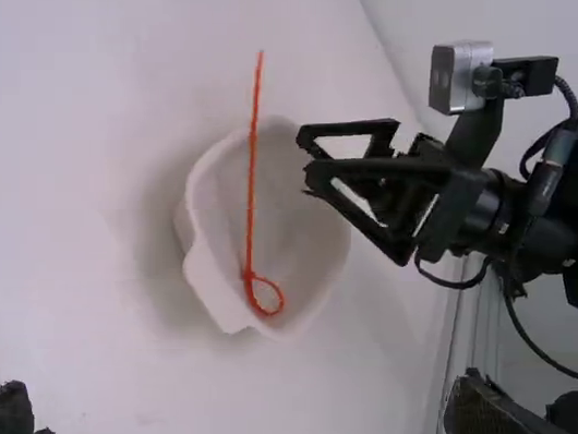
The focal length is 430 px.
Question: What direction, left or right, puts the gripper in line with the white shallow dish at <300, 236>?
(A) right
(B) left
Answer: A

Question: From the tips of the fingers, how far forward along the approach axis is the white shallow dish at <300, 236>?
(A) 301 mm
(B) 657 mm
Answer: A

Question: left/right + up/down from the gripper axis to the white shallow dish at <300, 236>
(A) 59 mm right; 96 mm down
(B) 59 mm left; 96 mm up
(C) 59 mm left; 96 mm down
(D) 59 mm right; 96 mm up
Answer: A

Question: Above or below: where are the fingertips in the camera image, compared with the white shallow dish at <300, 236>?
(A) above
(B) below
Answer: B

